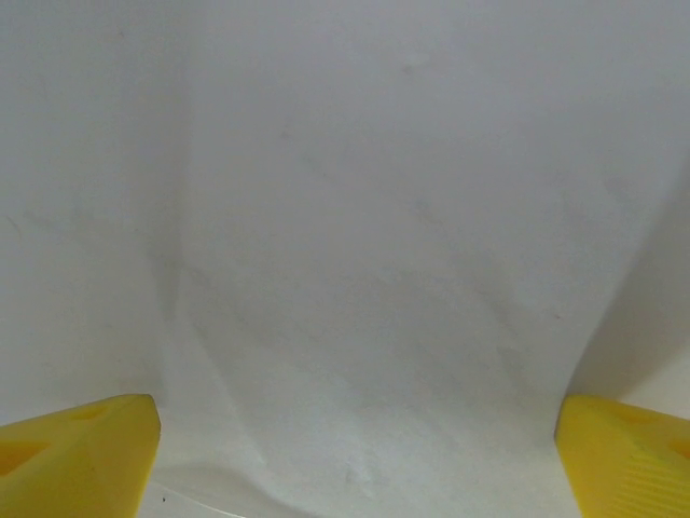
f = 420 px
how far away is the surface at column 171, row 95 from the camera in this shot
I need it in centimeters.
7.9
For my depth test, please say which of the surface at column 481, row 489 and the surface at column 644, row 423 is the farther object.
surface at column 481, row 489
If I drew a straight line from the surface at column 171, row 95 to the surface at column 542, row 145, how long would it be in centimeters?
6.9
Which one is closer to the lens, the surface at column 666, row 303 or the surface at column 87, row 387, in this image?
surface at column 666, row 303
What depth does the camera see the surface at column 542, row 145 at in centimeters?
7.6
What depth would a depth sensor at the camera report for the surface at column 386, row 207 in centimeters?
8.2
